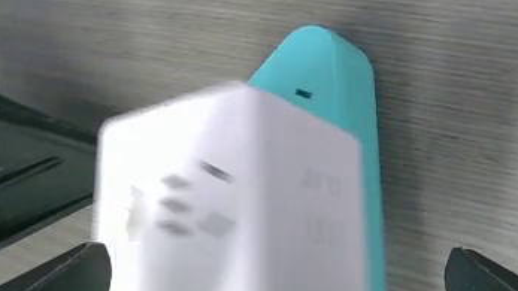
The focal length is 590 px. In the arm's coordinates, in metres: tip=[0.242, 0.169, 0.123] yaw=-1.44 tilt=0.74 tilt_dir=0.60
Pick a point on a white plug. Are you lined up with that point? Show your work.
White plug: at (229, 191)
Where the gripper would land if lowered straight down: (274, 257)
Offset right in the picture ≈ -0.011 m
Offset up in the picture ≈ 0.017 m
Picture right, in the arm's axes = (cos(yaw), sin(yaw)) = (cos(-1.44), sin(-1.44)) = (0.130, -0.991)
Picture up, in the arm's axes = (-sin(yaw), cos(yaw)) = (0.991, 0.130)
Move = offset right × picture right + offset up × picture up = -0.011 × (0.130, -0.991) + 0.017 × (0.991, 0.130) = (0.015, 0.013) m
New position = tip + move = (0.242, 0.169) + (0.015, 0.013) = (0.257, 0.182) m
Length of the move = √(0.015² + 0.013²) = 0.01985 m
Lined up (within 0.02 m)? 0.01985 < 0.02, so yes
